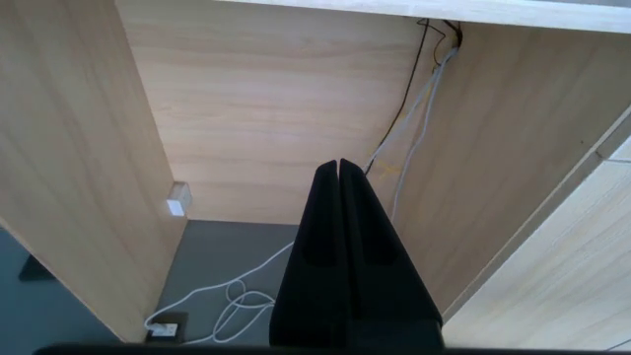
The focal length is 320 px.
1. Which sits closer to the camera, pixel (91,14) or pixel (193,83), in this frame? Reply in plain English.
Pixel (91,14) sits closer.
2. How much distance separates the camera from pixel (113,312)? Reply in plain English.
It's 0.772 m away.
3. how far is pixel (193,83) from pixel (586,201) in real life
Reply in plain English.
I get 0.799 m.
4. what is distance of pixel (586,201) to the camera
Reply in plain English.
0.413 m or so.
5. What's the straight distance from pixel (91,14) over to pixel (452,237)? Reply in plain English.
About 0.821 m.
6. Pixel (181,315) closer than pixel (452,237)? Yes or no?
No.
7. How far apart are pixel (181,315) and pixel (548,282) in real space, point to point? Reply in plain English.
approx 0.931 m
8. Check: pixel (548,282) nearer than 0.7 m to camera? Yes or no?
Yes.
